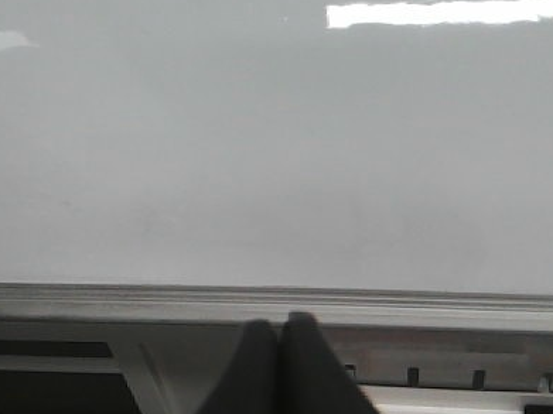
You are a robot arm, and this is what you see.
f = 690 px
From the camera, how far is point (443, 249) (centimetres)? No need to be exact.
32

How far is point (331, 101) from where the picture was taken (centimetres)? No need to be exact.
31

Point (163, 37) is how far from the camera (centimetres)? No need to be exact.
32

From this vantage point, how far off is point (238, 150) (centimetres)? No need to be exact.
33

